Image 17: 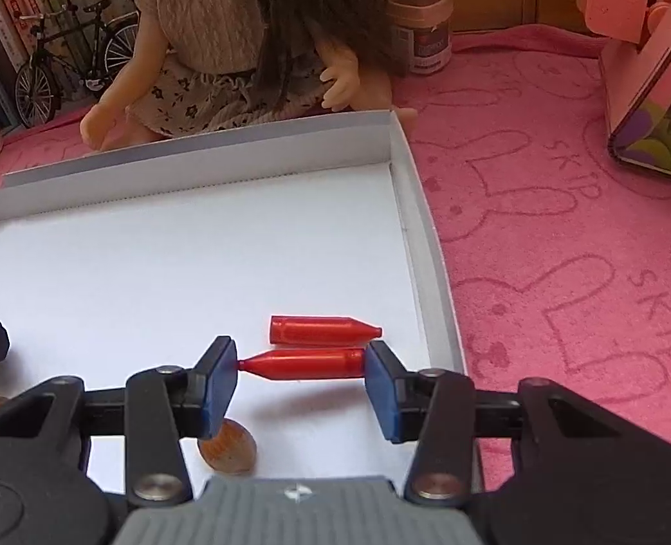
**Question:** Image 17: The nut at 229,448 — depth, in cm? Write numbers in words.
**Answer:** Sixteen centimetres

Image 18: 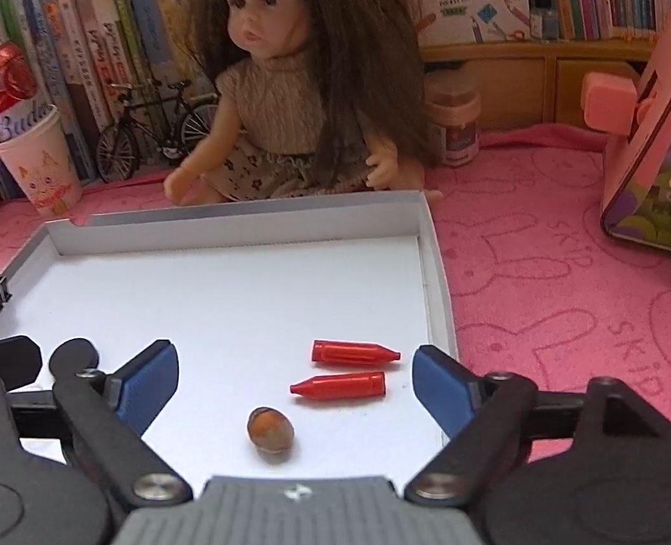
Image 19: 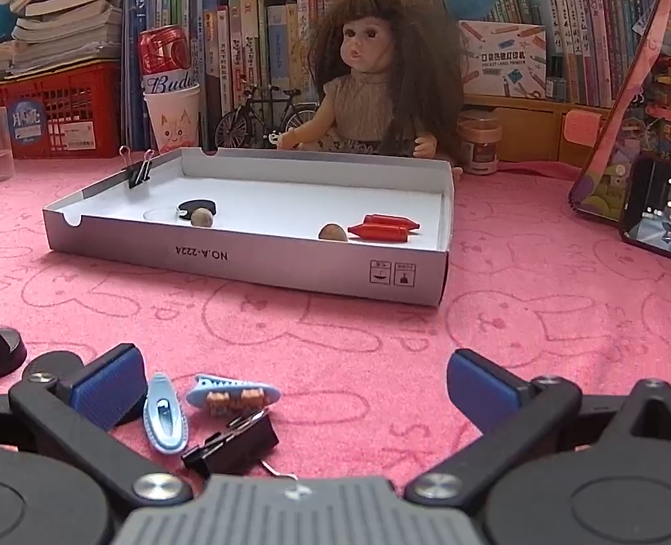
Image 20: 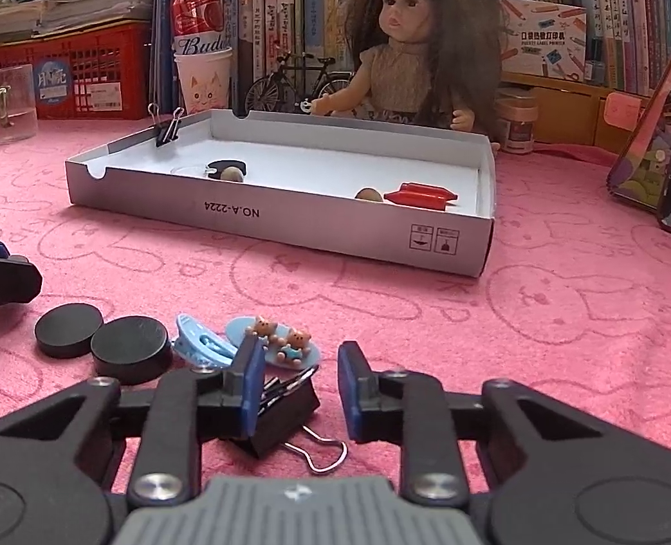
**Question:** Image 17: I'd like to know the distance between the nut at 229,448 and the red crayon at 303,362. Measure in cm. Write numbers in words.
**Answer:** Four centimetres

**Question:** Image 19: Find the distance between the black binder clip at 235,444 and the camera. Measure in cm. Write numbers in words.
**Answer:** Seventeen centimetres

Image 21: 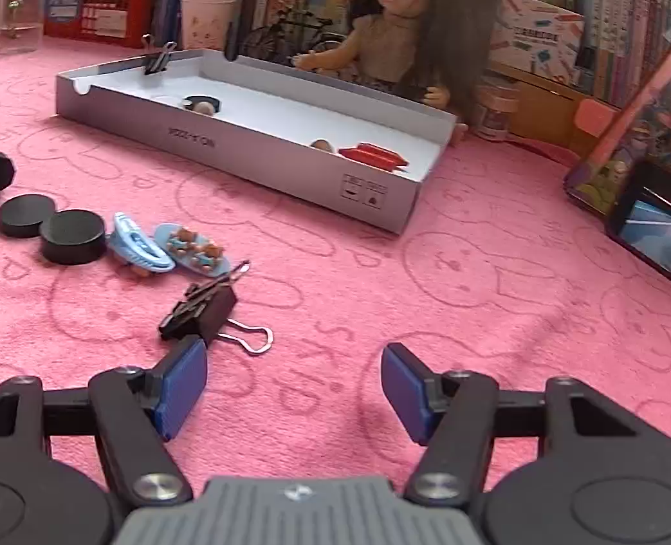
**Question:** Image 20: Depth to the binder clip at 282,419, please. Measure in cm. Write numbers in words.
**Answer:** Fifteen centimetres

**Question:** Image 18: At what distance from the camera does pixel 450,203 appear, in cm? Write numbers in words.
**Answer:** Thirty-six centimetres

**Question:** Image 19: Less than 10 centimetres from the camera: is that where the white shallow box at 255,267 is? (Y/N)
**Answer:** N

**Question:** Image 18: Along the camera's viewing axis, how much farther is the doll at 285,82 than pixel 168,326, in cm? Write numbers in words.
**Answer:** Five centimetres

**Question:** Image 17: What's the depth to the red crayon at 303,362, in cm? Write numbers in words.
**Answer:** Seventeen centimetres

